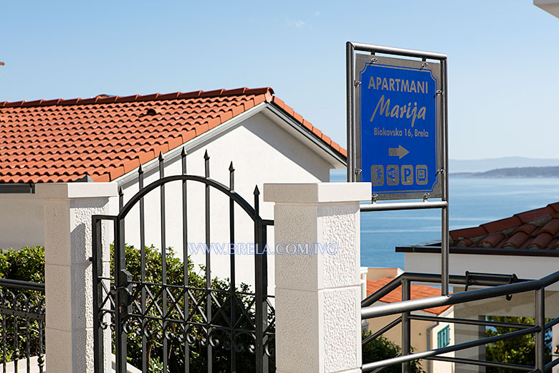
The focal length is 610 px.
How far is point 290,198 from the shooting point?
115 inches

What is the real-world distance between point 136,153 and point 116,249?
22.2ft

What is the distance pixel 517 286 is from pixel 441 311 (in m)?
14.0

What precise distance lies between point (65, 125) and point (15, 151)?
1.53m

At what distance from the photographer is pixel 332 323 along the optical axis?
286cm

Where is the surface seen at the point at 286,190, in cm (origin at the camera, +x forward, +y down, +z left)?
(295, 2, -3)

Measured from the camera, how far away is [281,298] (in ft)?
9.80

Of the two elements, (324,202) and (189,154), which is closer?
(324,202)

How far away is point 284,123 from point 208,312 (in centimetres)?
994

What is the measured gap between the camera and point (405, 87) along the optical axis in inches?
132

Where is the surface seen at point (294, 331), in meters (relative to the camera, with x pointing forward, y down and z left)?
(2.91, 0.68, -0.07)

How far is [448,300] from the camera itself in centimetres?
341

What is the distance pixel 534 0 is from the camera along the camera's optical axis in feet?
21.7

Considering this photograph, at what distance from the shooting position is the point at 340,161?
14.9m

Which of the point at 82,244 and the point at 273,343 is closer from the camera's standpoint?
the point at 82,244

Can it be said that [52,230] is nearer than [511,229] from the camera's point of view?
Yes

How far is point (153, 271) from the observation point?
29.2 ft

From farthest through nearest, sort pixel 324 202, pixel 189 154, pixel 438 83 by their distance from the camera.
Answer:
pixel 189 154, pixel 438 83, pixel 324 202

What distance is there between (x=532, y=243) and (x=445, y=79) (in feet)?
13.0

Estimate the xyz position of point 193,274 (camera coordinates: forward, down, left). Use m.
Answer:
(9.01, 1.29, 1.27)

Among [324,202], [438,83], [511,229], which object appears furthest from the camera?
[511,229]

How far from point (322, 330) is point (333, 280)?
234 mm

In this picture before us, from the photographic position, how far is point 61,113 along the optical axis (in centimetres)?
1459
